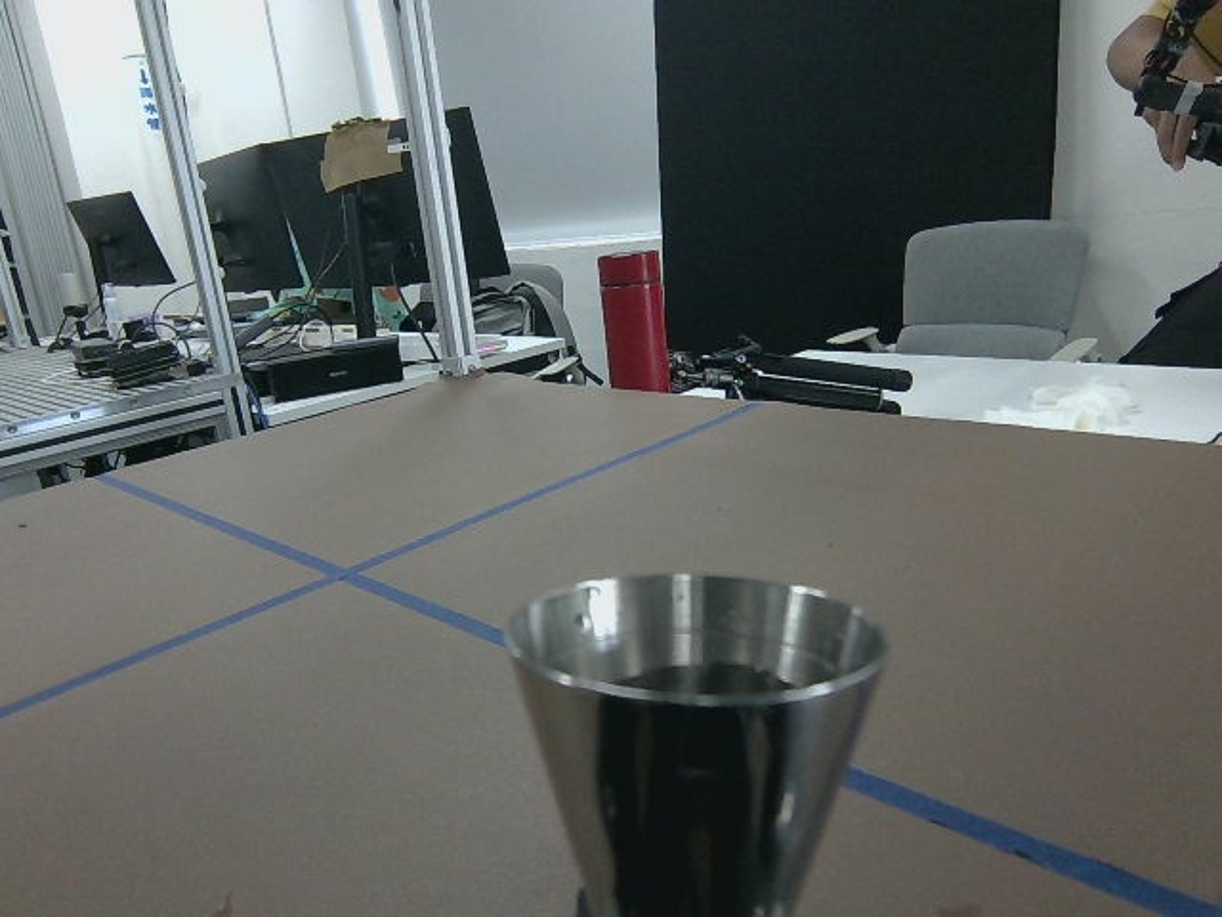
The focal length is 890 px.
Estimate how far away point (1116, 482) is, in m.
0.493
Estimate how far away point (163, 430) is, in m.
1.348
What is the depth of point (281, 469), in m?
0.703
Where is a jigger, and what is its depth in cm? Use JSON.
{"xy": [697, 702], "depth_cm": 16.5}
